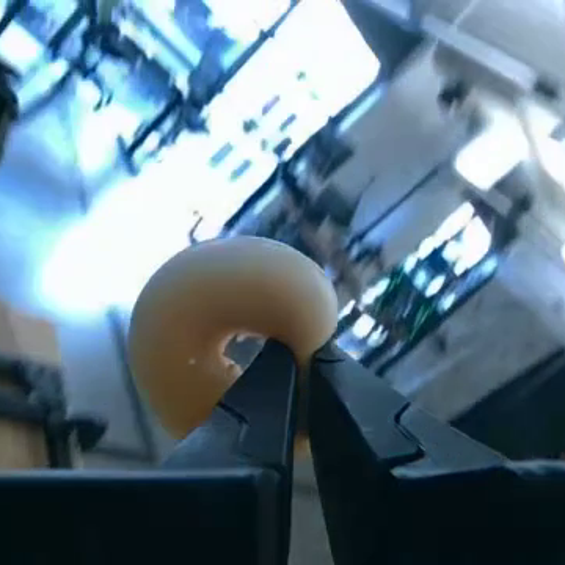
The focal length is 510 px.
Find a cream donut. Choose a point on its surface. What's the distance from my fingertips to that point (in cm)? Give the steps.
Where the fingertips would meet: pixel (308, 368), depth ~ 10.9 cm
Cream donut: pixel (239, 284), depth ~ 10.9 cm
Forward = object depth - fingertip depth = 10.9 - 10.9 = 0.0 cm
Right of the fingertips ~ -1.5 cm
Down from the fingertips ~ -1.8 cm
Straight-line distance = sqrt(forward**2 + right**2 + down**2) = sqrt(0.0**2 + (-1.5)**2 + (-1.8)**2) = 2.3 cm
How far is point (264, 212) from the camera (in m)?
4.452
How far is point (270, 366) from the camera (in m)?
0.090
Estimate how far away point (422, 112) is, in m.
4.260
